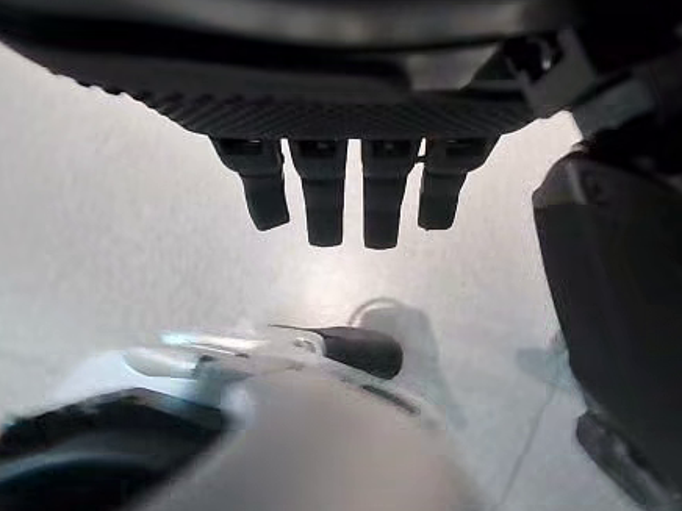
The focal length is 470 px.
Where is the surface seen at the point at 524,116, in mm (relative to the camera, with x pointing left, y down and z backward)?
(-27, -21, -70)

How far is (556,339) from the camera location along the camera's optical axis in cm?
53.1

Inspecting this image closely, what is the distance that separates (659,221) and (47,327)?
2.293 ft

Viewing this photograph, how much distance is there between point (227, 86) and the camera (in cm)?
6.6

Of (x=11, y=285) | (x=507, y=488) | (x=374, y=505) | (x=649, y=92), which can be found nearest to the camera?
(x=649, y=92)

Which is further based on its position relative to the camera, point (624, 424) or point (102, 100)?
point (102, 100)

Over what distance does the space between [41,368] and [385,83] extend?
2.252 feet

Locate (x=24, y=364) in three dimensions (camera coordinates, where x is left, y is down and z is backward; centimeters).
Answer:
(40.2, 14.1, -60.9)

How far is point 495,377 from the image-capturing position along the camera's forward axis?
531 mm

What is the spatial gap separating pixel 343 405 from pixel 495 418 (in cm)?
42.3

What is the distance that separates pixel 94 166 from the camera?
628 millimetres

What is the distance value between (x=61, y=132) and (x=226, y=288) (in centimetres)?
29.6

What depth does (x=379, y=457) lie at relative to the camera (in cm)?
12.1

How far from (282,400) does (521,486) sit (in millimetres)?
479

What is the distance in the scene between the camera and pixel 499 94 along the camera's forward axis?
0.212ft

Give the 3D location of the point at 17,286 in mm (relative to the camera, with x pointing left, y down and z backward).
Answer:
(412, 42, -621)

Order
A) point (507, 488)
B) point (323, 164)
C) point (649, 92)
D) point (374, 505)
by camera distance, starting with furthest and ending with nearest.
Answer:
point (507, 488) → point (374, 505) → point (323, 164) → point (649, 92)

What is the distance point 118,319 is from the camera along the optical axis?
599mm

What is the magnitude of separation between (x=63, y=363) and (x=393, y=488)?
2.008 feet

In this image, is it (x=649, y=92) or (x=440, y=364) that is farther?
(x=440, y=364)

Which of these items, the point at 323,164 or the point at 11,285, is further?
the point at 11,285

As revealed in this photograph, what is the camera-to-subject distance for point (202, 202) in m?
0.603

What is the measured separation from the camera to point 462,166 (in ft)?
0.417
